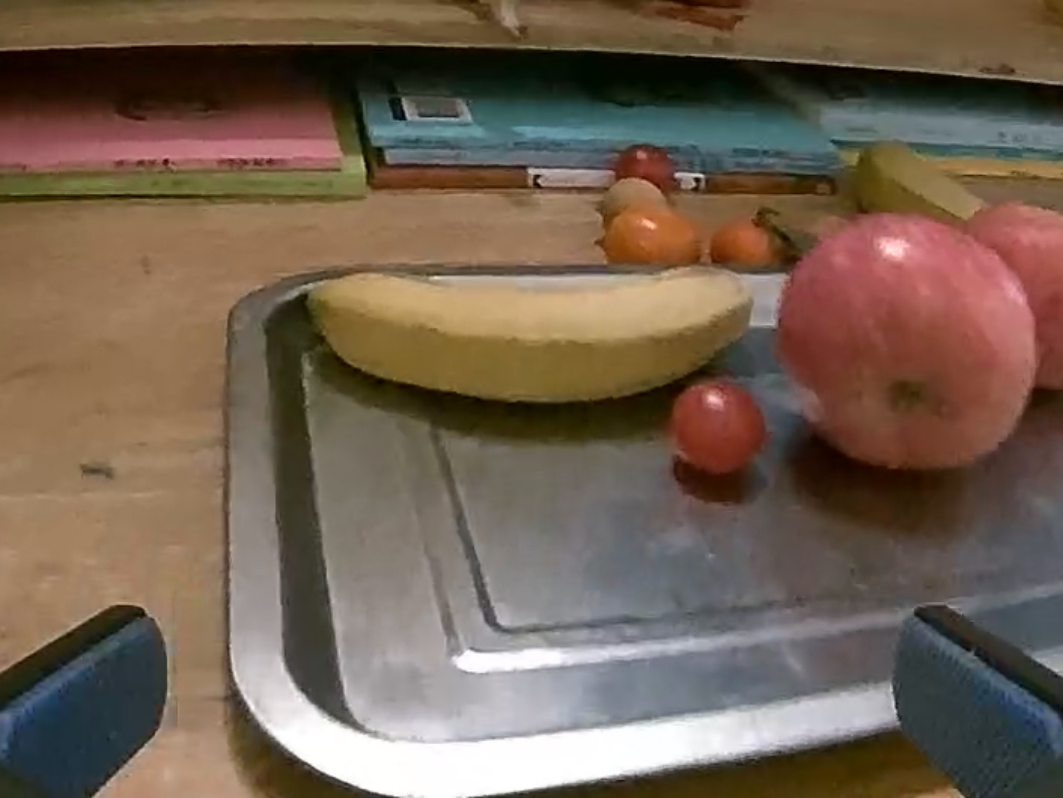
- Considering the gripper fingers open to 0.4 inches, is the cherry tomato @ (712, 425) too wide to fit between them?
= yes
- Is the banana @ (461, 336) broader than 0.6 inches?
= yes
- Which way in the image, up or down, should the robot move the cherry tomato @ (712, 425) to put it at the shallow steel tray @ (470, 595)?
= down
